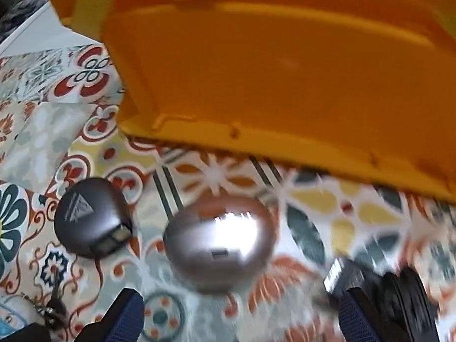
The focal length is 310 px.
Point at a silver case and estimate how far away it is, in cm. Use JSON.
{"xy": [221, 241], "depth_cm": 16.0}
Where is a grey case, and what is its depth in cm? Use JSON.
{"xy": [89, 216], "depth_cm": 17.5}
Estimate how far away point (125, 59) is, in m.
0.153
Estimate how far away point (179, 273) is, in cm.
16.6
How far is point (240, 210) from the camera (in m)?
0.166
